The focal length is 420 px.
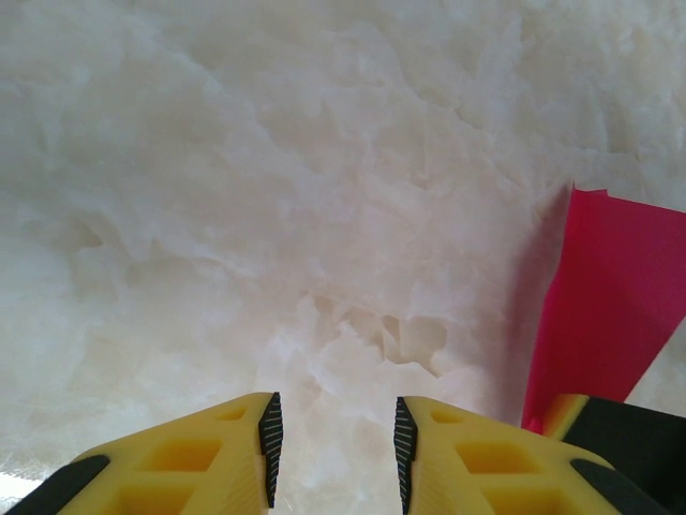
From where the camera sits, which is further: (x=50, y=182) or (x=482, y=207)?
(x=482, y=207)

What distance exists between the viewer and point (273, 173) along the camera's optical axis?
0.17m

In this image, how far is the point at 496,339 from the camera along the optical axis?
23.0 centimetres

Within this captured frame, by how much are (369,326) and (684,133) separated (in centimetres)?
28.5

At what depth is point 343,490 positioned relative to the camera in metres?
0.19

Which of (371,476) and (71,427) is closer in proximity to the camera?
(71,427)

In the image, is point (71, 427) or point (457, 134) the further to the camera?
point (457, 134)

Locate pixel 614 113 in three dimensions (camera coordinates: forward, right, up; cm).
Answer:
(26.7, 17.9, 9.5)

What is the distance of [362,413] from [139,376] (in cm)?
9.9

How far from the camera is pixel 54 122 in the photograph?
0.468ft

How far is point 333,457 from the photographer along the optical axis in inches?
7.53

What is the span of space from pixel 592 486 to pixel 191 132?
16.0 cm

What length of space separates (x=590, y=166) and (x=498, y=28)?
0.336 ft

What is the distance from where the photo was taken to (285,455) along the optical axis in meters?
0.18

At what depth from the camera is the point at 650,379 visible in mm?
293

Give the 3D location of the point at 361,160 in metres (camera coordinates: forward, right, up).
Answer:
(0.193, 0.012, 0.046)

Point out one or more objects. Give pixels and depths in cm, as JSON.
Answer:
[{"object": "desk", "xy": [268, 161], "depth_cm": 17.4}]

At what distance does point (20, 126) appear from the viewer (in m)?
0.14
